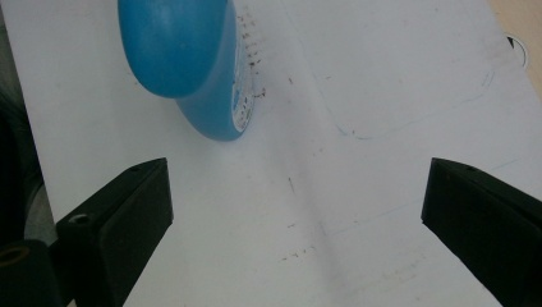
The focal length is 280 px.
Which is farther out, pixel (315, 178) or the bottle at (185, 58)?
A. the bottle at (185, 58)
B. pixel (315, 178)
B
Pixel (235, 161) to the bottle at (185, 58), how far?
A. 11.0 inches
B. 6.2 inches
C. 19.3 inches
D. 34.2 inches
B
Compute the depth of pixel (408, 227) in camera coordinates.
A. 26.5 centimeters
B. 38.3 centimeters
A
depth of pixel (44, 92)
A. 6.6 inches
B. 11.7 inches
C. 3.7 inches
B
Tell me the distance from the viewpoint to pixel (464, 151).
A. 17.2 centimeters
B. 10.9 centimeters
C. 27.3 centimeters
C
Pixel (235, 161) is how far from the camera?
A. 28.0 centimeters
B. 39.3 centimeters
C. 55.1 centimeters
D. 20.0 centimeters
A
